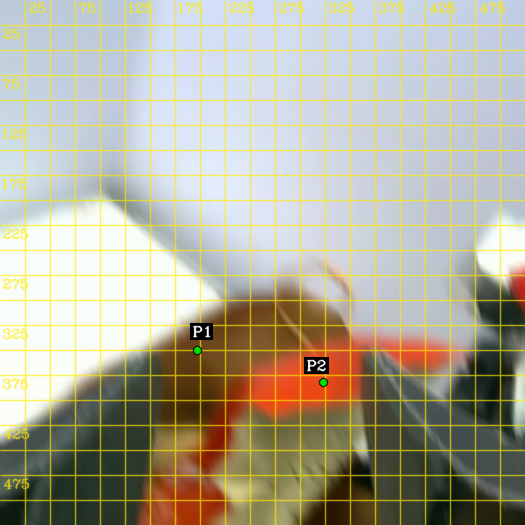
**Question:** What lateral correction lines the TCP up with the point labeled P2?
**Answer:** 0.9 inches right

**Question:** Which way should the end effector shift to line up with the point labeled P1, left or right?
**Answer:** left

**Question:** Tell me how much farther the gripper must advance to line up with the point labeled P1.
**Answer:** 6.7 inches

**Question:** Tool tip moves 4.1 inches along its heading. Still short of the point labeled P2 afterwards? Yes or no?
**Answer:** no

